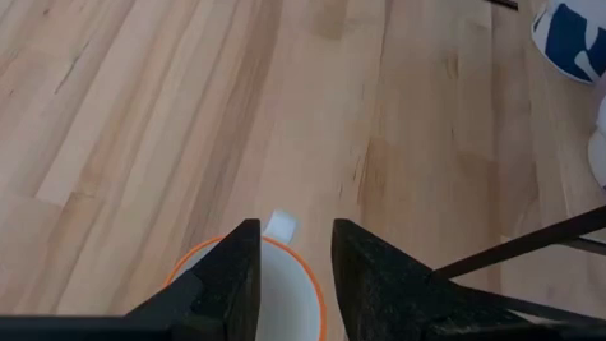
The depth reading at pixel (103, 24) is 15 in.
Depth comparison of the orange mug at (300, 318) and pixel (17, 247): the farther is pixel (17, 247).
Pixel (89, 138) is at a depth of 13 in.
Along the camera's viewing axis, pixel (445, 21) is 20 in out.
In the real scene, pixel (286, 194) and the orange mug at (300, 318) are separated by 6 in, point to point.
